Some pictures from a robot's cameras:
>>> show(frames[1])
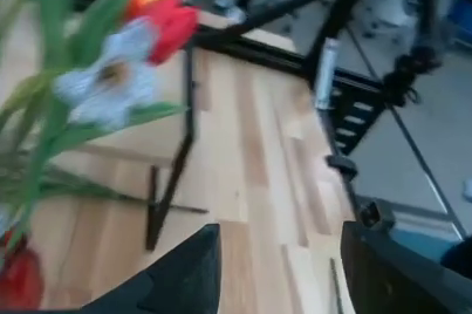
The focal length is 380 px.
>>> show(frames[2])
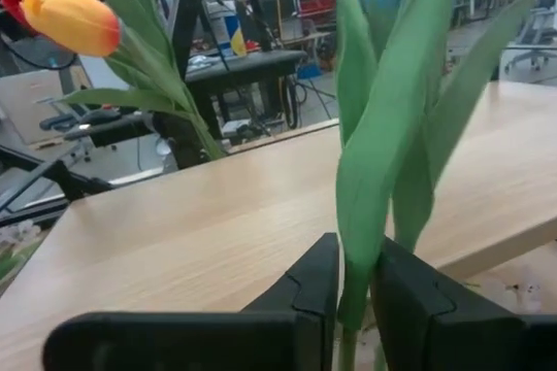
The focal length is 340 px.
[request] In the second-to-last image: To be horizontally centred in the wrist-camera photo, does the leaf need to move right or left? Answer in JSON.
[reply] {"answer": "right"}
